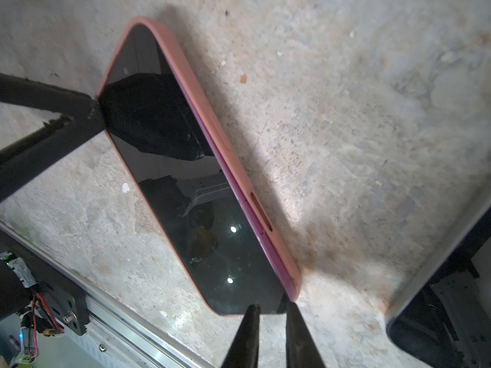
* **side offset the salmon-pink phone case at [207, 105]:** Left: 2.8 cm.
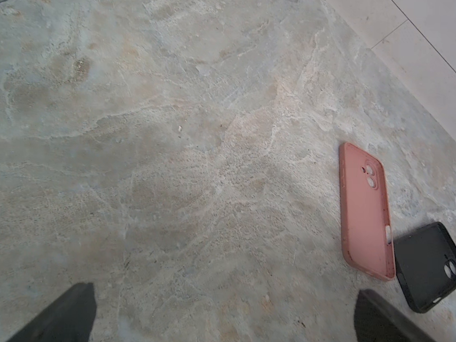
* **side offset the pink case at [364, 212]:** Right: 17.6 cm.
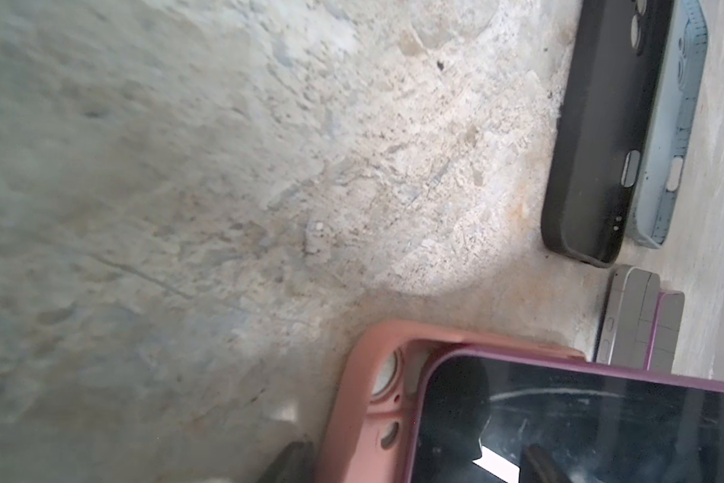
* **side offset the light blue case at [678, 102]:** Right: 18.8 cm.
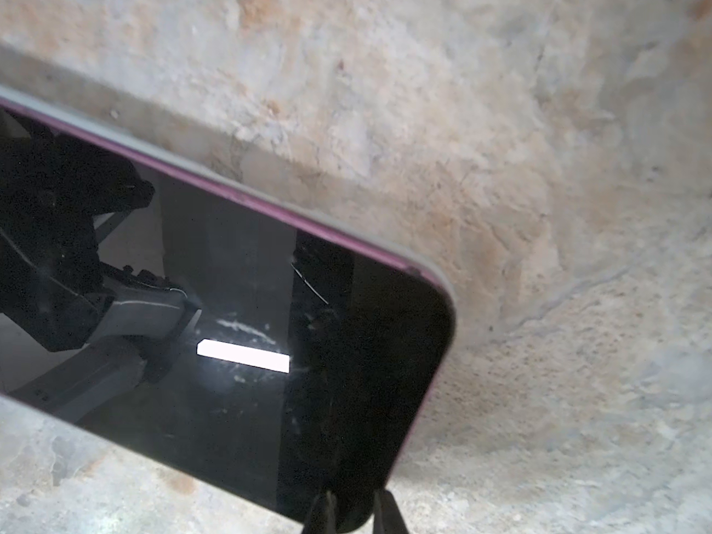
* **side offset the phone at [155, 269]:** Left: 4.7 cm.
